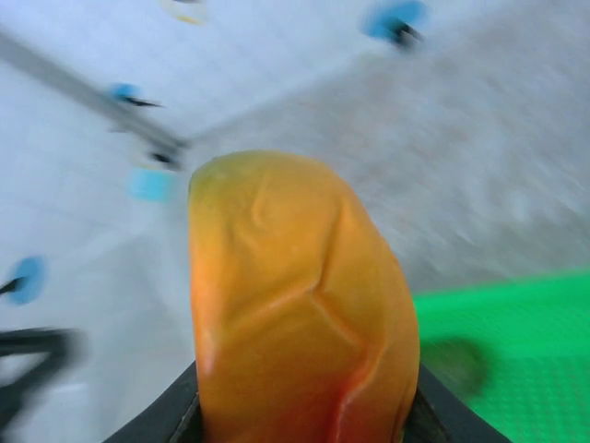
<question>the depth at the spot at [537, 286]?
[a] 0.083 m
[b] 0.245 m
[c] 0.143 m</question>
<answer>[b] 0.245 m</answer>
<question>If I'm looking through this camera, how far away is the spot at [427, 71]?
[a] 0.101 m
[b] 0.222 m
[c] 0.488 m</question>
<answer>[c] 0.488 m</answer>
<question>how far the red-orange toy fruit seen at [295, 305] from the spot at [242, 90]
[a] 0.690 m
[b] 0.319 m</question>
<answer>[a] 0.690 m</answer>
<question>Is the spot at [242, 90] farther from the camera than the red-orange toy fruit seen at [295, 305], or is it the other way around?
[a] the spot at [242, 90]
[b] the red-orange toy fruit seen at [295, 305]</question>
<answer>[a] the spot at [242, 90]</answer>
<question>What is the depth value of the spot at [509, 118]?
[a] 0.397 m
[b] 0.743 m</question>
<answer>[a] 0.397 m</answer>
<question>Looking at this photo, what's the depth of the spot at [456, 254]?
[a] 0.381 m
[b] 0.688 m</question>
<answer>[a] 0.381 m</answer>
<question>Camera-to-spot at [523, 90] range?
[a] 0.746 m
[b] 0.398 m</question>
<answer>[b] 0.398 m</answer>
